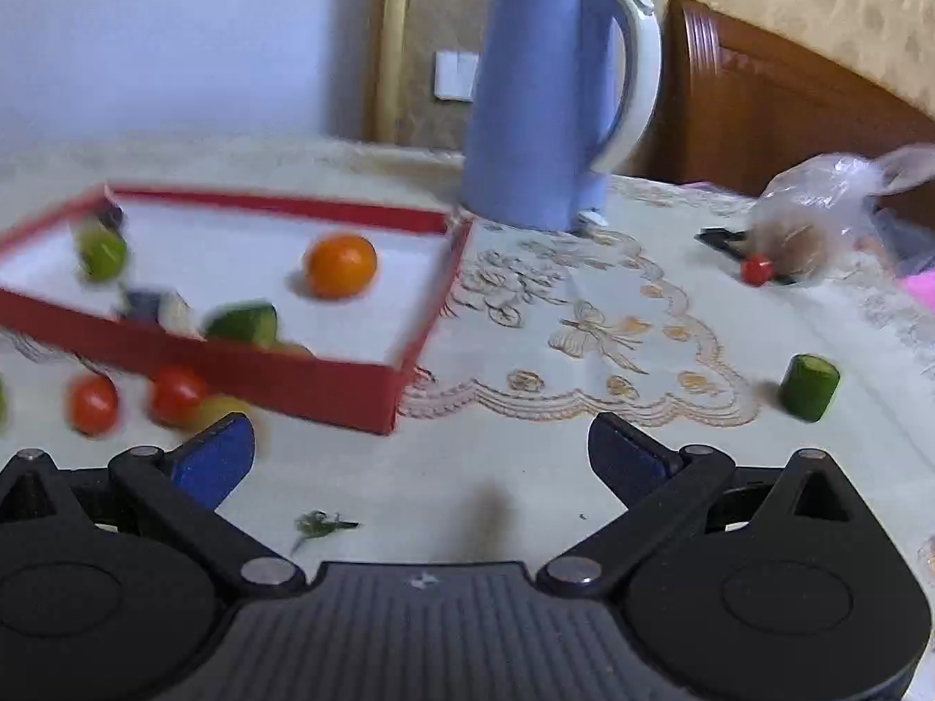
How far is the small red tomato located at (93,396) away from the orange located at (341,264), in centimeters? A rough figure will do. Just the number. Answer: 16
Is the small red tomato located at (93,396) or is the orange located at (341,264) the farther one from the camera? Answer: orange
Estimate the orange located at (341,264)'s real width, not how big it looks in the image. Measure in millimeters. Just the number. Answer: 43
